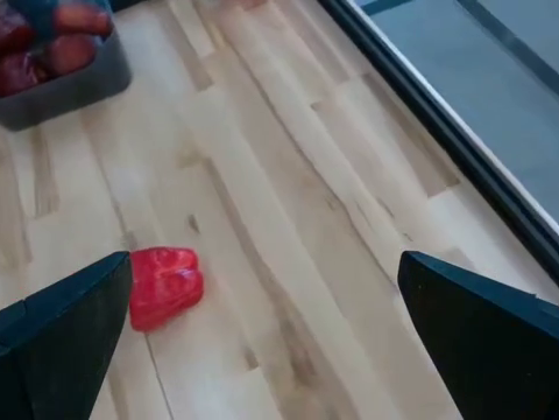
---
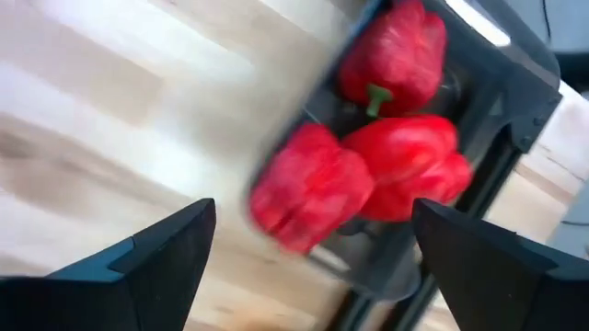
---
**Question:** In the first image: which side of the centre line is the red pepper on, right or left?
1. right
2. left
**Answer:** 2

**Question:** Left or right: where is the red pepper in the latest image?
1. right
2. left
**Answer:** 1

